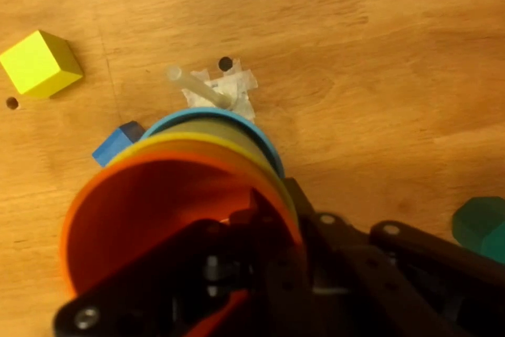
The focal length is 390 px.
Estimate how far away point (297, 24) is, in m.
0.240
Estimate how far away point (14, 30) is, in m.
0.271
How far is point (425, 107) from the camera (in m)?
0.240
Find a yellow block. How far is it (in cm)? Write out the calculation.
Location: (39, 65)
Opposite edges: (12, 82), (70, 47)
Apparent span = √((70 − 12)² + (82 − 47)²) = 68 px
Actual span ≈ 4.4 cm
Depth = focal length × actual span ÷ apparent span = 390 × 4.4 ÷ 68 = 25.2 cm
